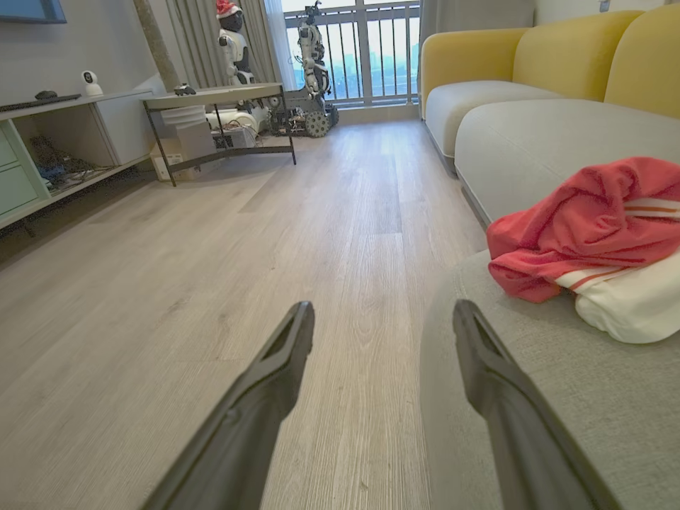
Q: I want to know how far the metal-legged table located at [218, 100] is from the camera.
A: 6.2 feet
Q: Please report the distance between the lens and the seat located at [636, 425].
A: 0.6 feet
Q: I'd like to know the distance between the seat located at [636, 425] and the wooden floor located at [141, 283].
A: 4.2 feet
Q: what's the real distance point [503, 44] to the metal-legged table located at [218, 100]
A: 6.1 feet
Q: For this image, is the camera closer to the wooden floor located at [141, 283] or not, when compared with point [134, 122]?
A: yes
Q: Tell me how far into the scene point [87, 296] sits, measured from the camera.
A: 3.9 feet
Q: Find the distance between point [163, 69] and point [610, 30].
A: 8.6 feet
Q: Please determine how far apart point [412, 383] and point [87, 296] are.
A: 3.5 feet
